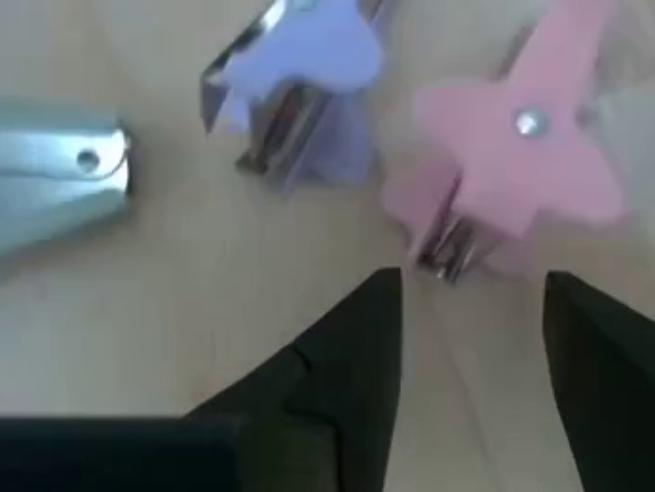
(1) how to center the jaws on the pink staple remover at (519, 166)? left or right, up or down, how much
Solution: 4 mm to the right; 29 mm up
